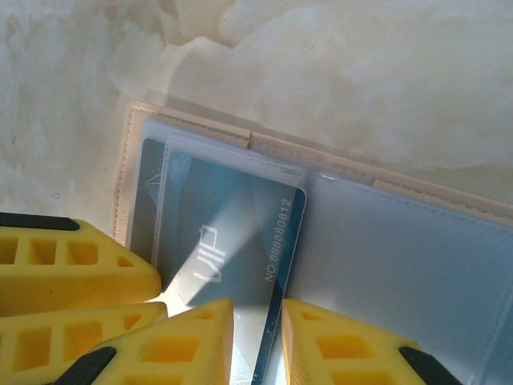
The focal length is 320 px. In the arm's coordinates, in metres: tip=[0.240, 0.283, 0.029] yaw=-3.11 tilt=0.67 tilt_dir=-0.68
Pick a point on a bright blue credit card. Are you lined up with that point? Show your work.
Bright blue credit card: pixel (230, 222)
Going straight down, the gripper lands at: (273, 305)
Gap right in the image ≈ -0.014 m
Gap up in the image ≈ 0.025 m
Image right, in the arm's axes = (cos(yaw), sin(yaw)) = (cos(-3.11), sin(-3.11)) = (-1.000, -0.032)
Image up, in the arm's axes = (-sin(yaw), cos(yaw)) = (0.032, -1.000)
Move = gap right × image right + gap up × image up = -0.014 × (-1.000, -0.032) + 0.025 × (0.032, -1.000) = (0.015, -0.025) m
New position = tip + move = (0.240, 0.283) + (0.015, -0.025) = (0.255, 0.258) m
Distance to move = √(0.015² + (-0.025)²) = 0.029 m
Lined up (within 0.02 m)? 0.029 ≥ 0.02, so no
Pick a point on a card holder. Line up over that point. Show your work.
Card holder: pixel (401, 253)
Going straight down, the gripper lands at: (273, 305)
Gap right in the image ≈ 0.038 m
Gap up in the image ≈ 0.019 m
Image right, in the arm's axes = (cos(yaw), sin(yaw)) = (cos(-3.11), sin(-3.11)) = (-1.000, -0.032)
Image up, in the arm's axes = (-sin(yaw), cos(yaw)) = (0.032, -1.000)
Move = gap right × image right + gap up × image up = 0.038 × (-1.000, -0.032) + 0.019 × (0.032, -1.000) = (-0.037, -0.020) m
New position = tip + move = (0.240, 0.283) + (-0.037, -0.020) = (0.203, 0.263) m
Distance to move = √((-0.037)² + (-0.020)²) = 0.042 m
Lined up to begin with (within 0.02 m)? 0.042 ≥ 0.02, so no
